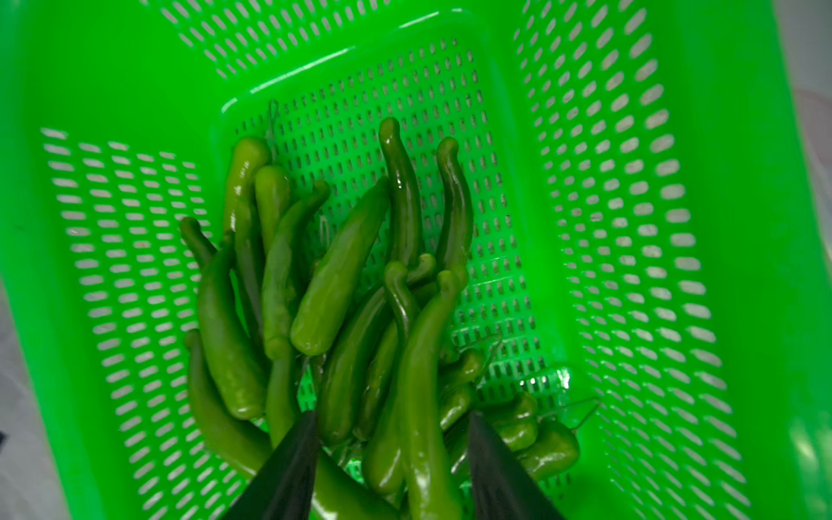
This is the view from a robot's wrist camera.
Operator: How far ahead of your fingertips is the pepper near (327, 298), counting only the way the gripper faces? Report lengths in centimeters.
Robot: 5.0 cm
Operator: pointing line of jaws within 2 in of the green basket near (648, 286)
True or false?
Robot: false
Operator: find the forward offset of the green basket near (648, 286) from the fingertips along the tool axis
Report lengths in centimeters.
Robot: 3.3 cm
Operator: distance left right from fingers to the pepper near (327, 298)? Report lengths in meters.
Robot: left: 0.034 m
